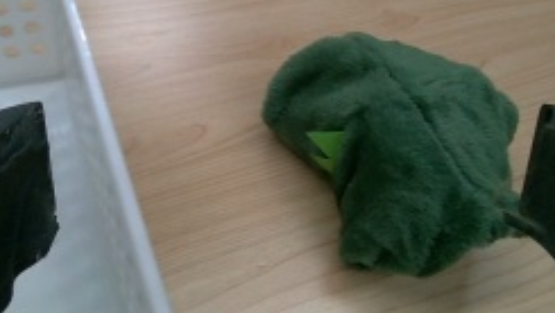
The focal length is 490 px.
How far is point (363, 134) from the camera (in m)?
0.239
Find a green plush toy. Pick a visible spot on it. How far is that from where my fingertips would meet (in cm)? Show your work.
Where the fingertips would meet: pixel (277, 146), depth ≈ 11.4 cm
Green plush toy: pixel (393, 116), depth ≈ 23.4 cm
Ahead = object depth - fingertip depth = 23.4 - 11.4 = 12.0 cm
Right of the fingertips ≈ 6.5 cm
Down from the fingertips ≈ -0.6 cm
Distance = √(ahead² + right² + down²) = √(12.0² + 6.5² + (-0.6)²) = 13.7 cm
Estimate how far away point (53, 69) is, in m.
0.314
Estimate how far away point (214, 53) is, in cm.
35.7
